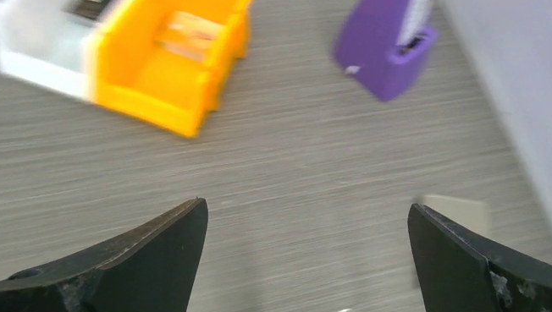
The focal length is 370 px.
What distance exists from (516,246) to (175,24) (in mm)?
495

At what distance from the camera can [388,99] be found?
472mm

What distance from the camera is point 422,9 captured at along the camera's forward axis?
385 mm

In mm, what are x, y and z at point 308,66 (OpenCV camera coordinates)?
(45, -121, 498)

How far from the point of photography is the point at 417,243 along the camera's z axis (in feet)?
0.428

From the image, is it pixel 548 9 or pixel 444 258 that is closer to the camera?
pixel 444 258

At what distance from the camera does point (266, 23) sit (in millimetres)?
530

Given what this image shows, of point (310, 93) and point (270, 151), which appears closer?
point (270, 151)

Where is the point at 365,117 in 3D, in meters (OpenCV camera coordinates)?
(0.115, -0.049, 0.463)

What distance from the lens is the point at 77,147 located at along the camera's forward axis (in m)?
0.432

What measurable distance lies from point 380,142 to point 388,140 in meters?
0.010

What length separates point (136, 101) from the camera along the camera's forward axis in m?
0.412

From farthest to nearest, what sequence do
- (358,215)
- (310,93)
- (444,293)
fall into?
(310,93), (358,215), (444,293)

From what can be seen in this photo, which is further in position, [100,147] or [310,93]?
[310,93]

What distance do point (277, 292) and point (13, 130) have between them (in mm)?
347

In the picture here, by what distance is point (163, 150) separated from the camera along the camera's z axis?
434 millimetres

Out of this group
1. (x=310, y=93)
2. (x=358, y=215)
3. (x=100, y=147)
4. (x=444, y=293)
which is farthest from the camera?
(x=310, y=93)

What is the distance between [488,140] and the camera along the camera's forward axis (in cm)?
45.3

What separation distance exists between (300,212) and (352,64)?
8.35 inches

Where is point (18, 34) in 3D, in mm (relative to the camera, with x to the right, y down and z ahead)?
(-288, -137, 444)

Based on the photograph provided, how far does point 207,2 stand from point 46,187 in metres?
0.281

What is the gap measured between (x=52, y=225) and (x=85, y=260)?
355mm

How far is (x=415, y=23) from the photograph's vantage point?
0.397 metres
